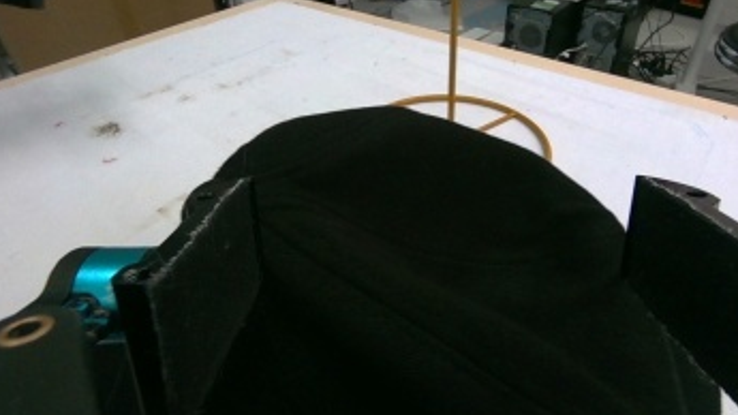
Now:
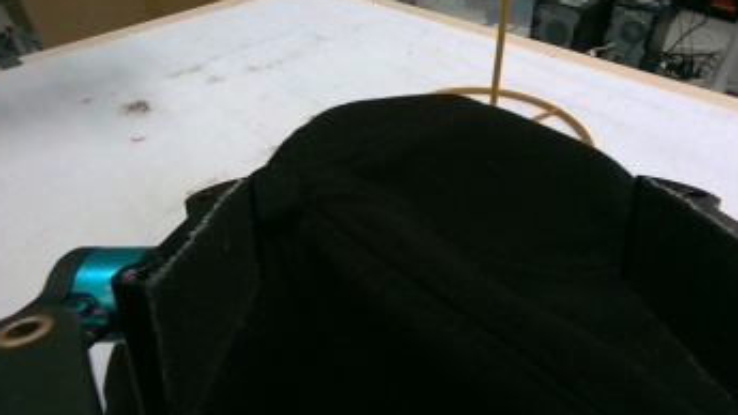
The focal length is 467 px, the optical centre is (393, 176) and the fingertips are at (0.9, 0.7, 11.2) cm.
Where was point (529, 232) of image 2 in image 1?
[466, 230]
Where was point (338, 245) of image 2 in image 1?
[274, 250]
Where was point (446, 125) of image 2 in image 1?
[382, 134]
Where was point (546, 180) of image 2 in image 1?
[481, 181]
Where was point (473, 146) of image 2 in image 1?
[410, 153]
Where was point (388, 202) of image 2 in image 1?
[325, 208]
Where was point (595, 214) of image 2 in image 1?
[529, 211]
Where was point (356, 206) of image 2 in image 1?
[291, 214]
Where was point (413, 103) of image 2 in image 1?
[354, 116]
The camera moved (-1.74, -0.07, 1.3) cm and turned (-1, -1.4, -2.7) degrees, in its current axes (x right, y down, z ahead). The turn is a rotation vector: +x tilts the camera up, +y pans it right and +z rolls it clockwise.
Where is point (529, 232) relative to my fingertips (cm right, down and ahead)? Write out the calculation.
Same point in image 1: (466, 230)
Lens distortion: small
Without the rotation = (466, 230) rotated by (1, 1.4, 2.7) degrees = (475, 226)
Parallax in x = 475 − 529 = -54 px
Pixels from centre = 475 − 393 = 82 px
Depth = (focal length × move right − pixels from centre × move ahead) ÷ parallax = (467 × (-1.74) − 82 × 1.3) ÷ (-54) = (-812.58 − 106.6) ÷ (-54) = -919.18 ÷ (-54) = 17.0 cm
Right of the camera = (x − centre x) × depth ÷ focal length = (529 − 393) × 17.0 ÷ 467 = 5.0 cm
Down from the camera = (y − centre y) × depth ÷ focal length = (232 − 176) × 17.0 ÷ 467 = 2.0 cm
From the fingertips = (right, down, depth) − fingertips = (5.0, 2.0, 17.0) − (0.9, 0.7, 11.2) = (4.1, 1.3, 5.8) cm
Between the fingers? no
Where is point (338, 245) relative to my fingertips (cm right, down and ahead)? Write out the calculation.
Same point in image 1: (274, 250)
Lens distortion: small
Without the rotation = (274, 250) rotated by (1, 1.4, 2.7) degrees = (283, 236)
Parallax in x = 283 − 338 = -55 px
Pixels from centre = 283 − 393 = -110 px
Depth = (focal length × move right − pixels from centre × move ahead) ÷ parallax = (467 × (-1.74) − (-110) × 1.3) ÷ (-55) = (-812.58 − (-143)) ÷ (-55) = -669.58 ÷ (-55) = 12.2 cm
Right of the camera = (x − centre x) × depth ÷ focal length = (338 − 393) × 12.2 ÷ 467 = -1.4 cm
Down from the camera = (y − centre y) × depth ÷ focal length = (245 − 176) × 12.2 ÷ 467 = 1.8 cm
From the fingertips = (right, down, depth) − fingertips = (-1.4, 1.8, 12.2) − (0.9, 0.7, 11.2) = (-2.3, 1.1, 1.0) cm
Between the fingers? maybe
